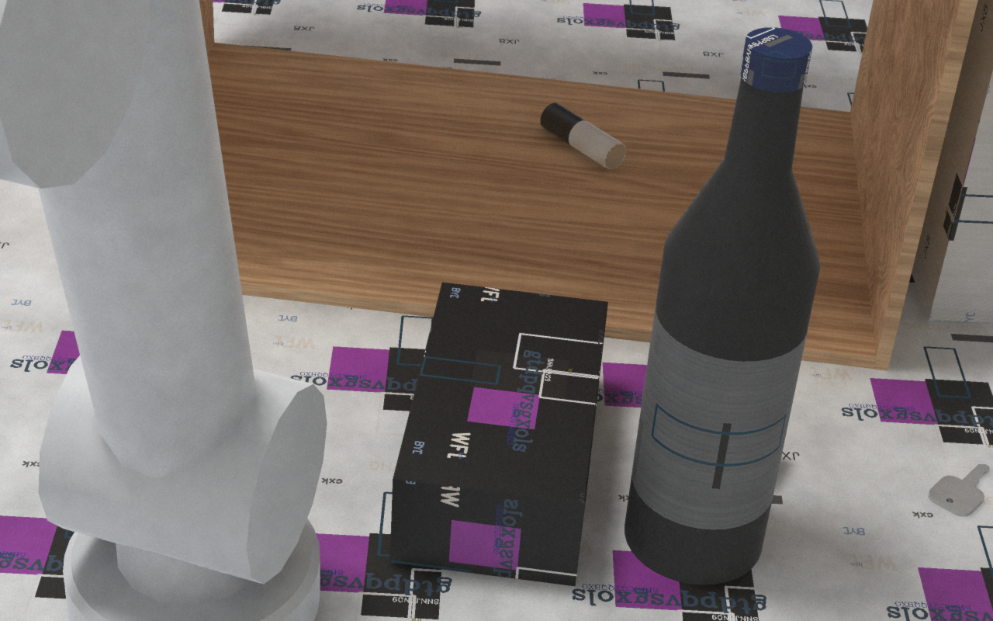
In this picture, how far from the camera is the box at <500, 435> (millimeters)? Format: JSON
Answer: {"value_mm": 925}
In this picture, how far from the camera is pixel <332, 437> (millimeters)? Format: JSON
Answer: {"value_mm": 1009}
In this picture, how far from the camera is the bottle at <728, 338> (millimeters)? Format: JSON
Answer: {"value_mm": 835}
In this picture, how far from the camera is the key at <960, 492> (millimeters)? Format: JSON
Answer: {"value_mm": 999}
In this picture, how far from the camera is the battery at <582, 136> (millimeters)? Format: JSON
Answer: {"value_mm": 1254}
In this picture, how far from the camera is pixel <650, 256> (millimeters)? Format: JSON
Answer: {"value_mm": 1165}
